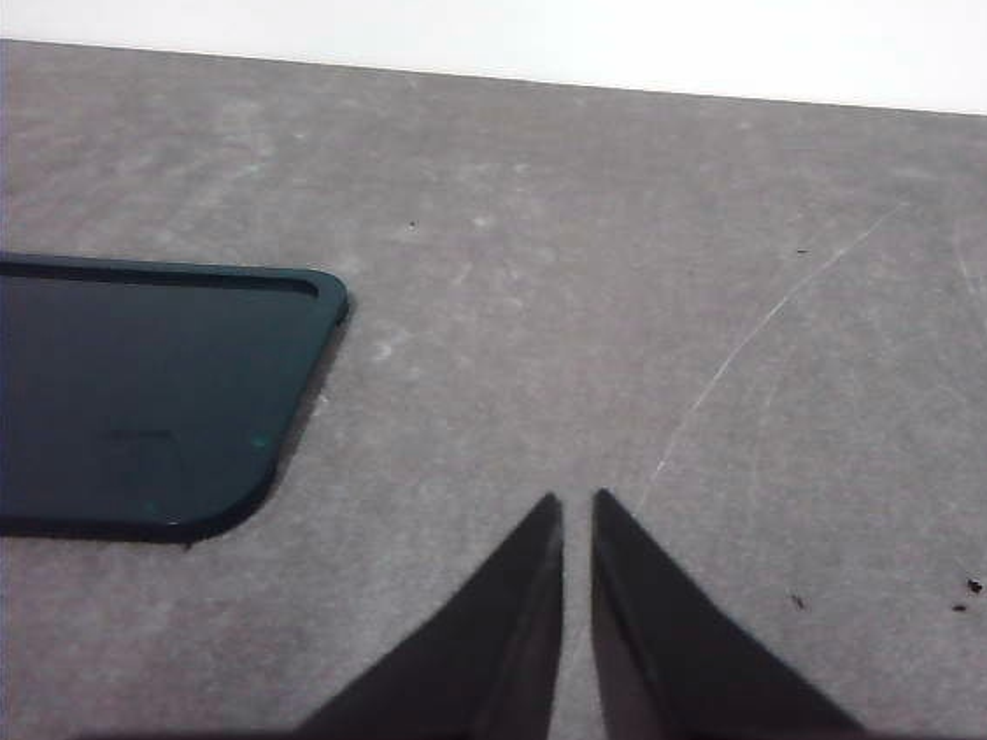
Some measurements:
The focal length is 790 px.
The tray @ (x=141, y=393) is located 24.9 centimeters from the end effector's fingertips.
